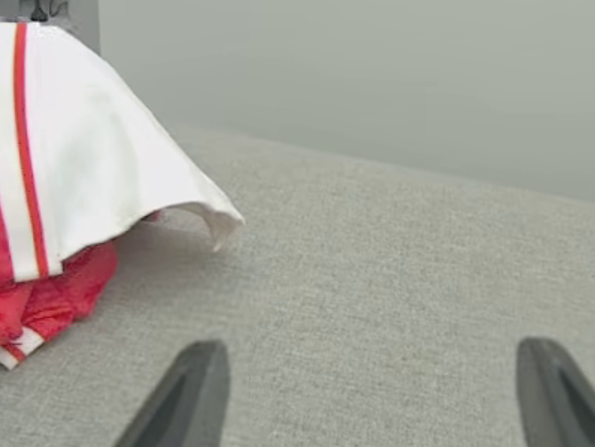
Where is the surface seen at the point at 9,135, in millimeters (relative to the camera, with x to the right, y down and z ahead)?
(-99, -30, 264)

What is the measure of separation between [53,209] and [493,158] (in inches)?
20.30

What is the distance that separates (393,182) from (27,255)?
0.246 m

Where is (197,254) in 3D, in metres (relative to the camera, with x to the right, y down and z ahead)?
(-0.046, 0.015, 0.345)

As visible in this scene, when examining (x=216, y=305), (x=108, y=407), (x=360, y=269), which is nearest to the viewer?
(x=108, y=407)

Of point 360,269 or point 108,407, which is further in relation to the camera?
point 360,269

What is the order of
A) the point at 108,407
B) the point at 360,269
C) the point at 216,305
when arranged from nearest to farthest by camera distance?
the point at 108,407 → the point at 216,305 → the point at 360,269

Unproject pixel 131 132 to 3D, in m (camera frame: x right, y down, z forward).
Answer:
(-0.062, -0.034, 0.286)

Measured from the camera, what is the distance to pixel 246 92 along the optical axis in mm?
742

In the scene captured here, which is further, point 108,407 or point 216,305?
point 216,305

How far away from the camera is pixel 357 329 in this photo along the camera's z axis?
0.305m

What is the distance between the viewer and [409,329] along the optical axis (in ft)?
1.013

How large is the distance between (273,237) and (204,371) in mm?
269

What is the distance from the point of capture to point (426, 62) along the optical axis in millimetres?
679

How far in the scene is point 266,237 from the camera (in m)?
0.364

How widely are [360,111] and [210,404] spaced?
643 millimetres

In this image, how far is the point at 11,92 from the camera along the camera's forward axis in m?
0.267

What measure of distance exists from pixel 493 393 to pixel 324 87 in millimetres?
484

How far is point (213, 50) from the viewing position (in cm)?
73.3

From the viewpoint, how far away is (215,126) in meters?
0.767

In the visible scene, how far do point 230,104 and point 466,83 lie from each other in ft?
0.765

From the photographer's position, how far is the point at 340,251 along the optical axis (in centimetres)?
36.0
